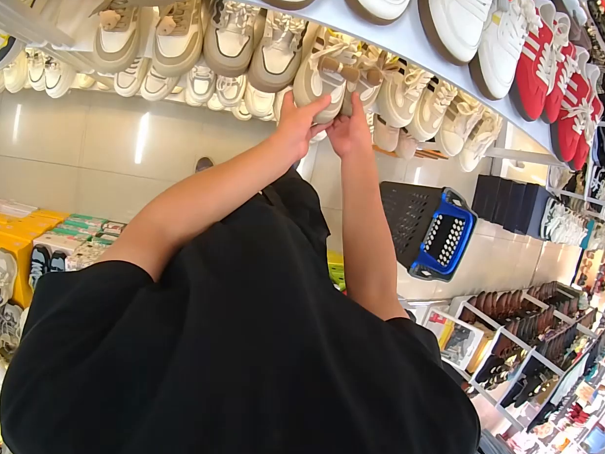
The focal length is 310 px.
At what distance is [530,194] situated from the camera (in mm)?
1529

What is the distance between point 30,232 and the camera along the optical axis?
0.849 meters

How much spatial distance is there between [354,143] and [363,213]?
0.129m

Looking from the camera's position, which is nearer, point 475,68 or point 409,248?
point 475,68

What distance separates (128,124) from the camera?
122.2 cm

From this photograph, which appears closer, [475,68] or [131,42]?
[475,68]

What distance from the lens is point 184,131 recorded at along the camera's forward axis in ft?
4.339

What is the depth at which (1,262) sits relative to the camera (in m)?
0.649

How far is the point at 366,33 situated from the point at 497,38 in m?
0.193

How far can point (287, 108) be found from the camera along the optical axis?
0.506 m

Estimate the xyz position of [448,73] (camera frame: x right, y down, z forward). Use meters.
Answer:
(0.195, -0.191, 0.324)

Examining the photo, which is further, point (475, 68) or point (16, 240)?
point (16, 240)

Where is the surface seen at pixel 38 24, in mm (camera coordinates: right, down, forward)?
(-544, -421, 340)

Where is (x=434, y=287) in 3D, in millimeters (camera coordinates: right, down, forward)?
(1029, 481, 2180)

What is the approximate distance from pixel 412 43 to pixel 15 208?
1633 mm

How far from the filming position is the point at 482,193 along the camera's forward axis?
1.959m

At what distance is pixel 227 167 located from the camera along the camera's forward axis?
0.436m

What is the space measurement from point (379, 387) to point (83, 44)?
79.3cm

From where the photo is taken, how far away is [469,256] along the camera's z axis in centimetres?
251.7

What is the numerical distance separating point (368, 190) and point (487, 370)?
2126mm

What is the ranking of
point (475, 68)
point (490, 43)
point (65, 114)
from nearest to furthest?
point (490, 43) → point (475, 68) → point (65, 114)

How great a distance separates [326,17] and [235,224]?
0.946ft

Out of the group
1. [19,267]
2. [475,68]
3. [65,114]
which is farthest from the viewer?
[65,114]
